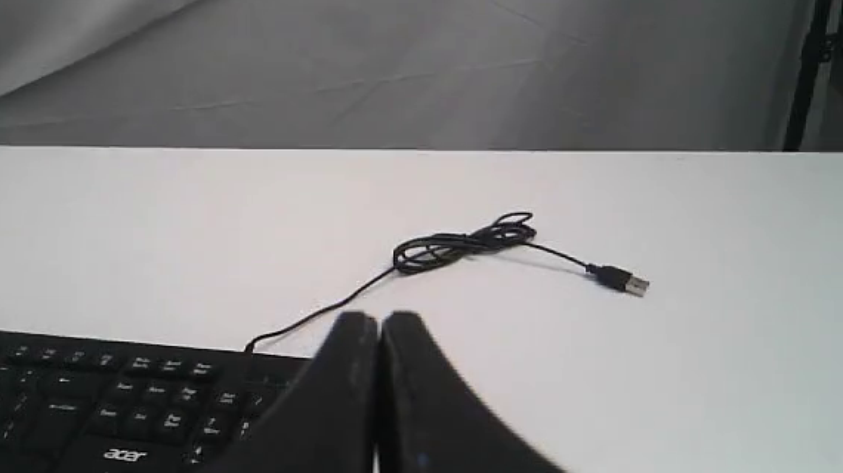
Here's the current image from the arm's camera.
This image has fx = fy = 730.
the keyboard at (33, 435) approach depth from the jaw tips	22 centimetres
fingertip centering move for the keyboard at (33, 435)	18 centimetres to the left; 18 centimetres down
